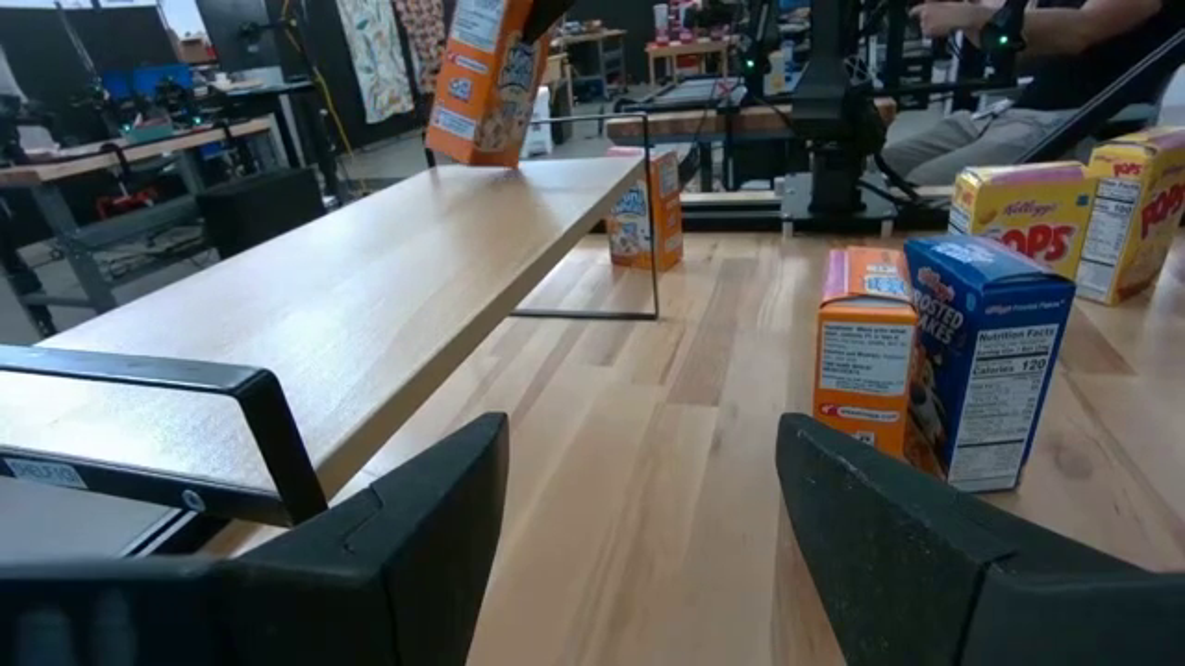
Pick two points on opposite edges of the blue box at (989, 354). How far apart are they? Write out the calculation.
Physical size: about 12.9 cm
Endpoints: (989, 239), (991, 488)
Size in pixels = sqrt((991 - 989)^2 + (488 - 239)^2) = 249 px
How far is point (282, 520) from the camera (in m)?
0.15
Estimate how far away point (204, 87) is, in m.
3.49
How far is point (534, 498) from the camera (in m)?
0.36
